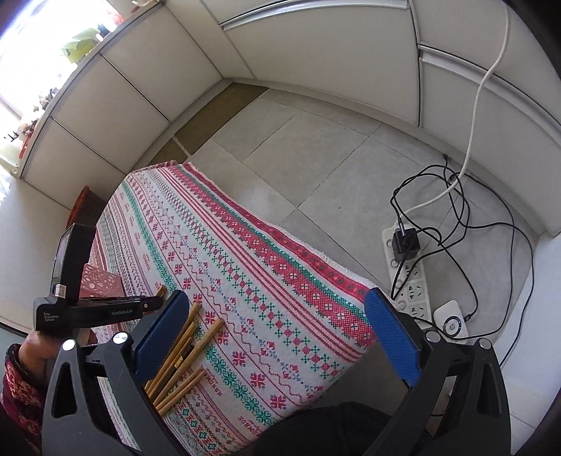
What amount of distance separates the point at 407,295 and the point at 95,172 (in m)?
1.444

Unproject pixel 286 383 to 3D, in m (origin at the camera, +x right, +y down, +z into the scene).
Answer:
(0.009, 0.131, 0.154)

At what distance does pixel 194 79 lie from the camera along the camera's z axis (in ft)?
3.005

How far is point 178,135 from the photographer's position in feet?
3.485

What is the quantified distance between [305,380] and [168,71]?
130.4 cm

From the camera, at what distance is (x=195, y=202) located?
0.297 metres

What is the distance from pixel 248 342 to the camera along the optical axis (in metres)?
0.183

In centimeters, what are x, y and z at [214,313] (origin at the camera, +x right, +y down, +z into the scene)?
(-6.6, 8.7, 21.3)

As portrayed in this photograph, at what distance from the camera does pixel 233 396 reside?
0.164 meters

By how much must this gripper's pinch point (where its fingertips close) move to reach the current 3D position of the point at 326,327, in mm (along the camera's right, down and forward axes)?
(39, 41, 31)

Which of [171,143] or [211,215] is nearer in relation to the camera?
[211,215]

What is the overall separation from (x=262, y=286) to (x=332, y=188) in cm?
38.7

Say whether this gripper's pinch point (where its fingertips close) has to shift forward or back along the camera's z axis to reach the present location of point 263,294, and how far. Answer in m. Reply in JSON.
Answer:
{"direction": "forward", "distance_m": 0.066}

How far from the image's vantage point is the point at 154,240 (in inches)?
12.25

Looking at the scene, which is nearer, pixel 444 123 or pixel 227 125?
pixel 444 123

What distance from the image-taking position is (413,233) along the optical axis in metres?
0.299

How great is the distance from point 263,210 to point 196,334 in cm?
41.0

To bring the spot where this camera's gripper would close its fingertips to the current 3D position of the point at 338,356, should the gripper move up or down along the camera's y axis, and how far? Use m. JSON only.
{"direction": "down", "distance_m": 0.063}

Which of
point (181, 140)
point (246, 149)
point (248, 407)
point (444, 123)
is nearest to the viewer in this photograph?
point (248, 407)

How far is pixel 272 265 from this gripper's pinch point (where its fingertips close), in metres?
0.079

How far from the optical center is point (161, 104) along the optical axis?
0.900 metres

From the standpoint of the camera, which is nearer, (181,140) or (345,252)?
(345,252)

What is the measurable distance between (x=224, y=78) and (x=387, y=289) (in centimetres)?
132.8

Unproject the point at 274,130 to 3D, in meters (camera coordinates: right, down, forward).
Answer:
(-0.010, -0.359, 0.706)

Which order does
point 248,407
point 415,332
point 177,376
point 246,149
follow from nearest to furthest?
1. point 415,332
2. point 248,407
3. point 177,376
4. point 246,149

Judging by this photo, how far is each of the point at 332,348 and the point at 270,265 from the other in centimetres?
9.8

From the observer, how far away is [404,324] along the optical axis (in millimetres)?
73
